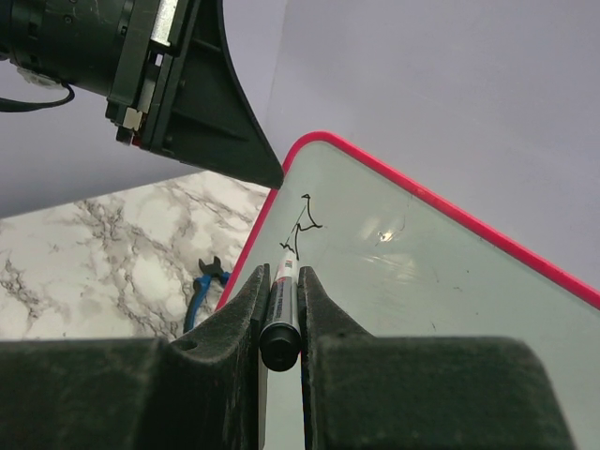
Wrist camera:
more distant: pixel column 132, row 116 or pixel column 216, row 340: Pixel column 132, row 116.
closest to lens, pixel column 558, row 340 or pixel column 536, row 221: Pixel column 558, row 340.
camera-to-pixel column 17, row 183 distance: 51 centimeters.
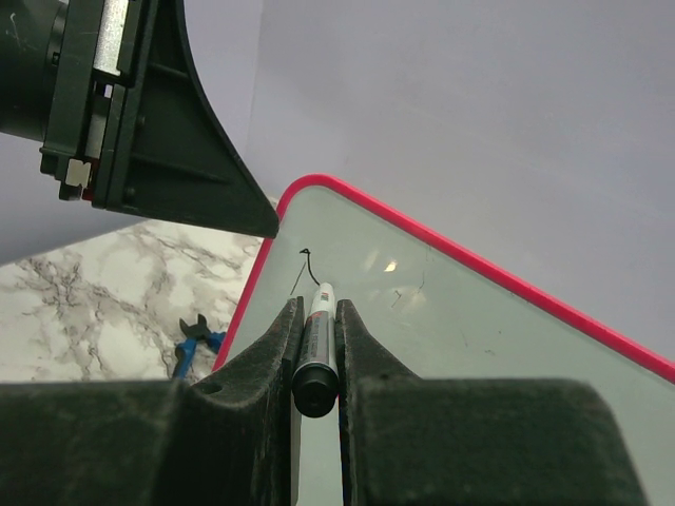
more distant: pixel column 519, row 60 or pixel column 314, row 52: Pixel column 314, row 52.
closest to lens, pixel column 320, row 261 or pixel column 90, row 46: Pixel column 90, row 46.
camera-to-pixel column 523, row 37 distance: 48 centimeters.
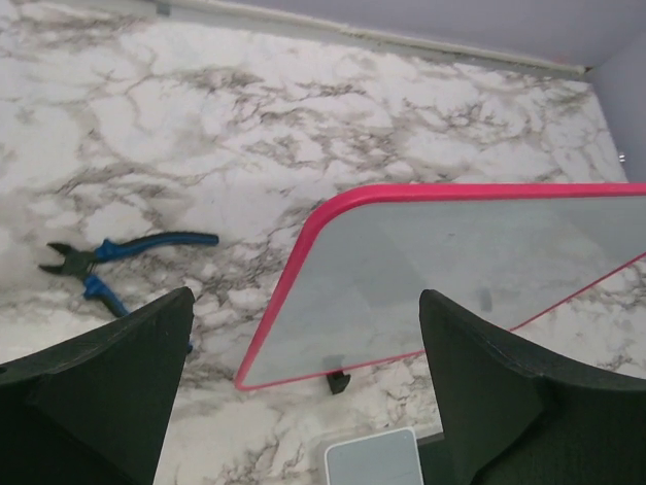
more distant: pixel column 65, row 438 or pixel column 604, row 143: Pixel column 604, row 143.
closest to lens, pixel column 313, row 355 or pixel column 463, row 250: Pixel column 463, row 250.
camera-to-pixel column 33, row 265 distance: 35 centimeters.
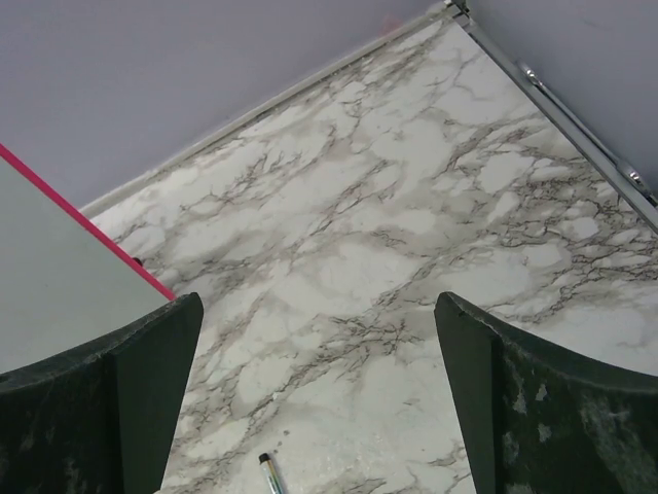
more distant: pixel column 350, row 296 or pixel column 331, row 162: Pixel column 331, row 162.
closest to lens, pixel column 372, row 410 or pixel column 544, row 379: Pixel column 544, row 379.
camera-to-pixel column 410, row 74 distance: 53 centimeters.
